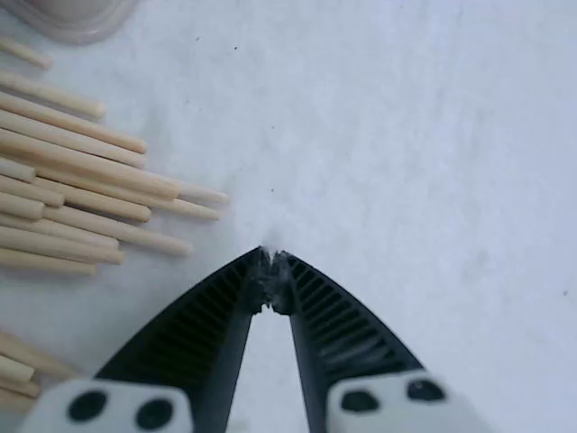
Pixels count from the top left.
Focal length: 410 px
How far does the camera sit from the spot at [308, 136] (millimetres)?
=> Around 174 millimetres.
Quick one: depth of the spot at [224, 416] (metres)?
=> About 0.094 metres.
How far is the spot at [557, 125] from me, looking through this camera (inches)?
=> Looks like 8.6 inches.
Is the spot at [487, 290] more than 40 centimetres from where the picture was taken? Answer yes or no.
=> No
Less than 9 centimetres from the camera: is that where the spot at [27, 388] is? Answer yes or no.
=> No
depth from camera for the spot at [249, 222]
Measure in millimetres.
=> Around 160 millimetres.
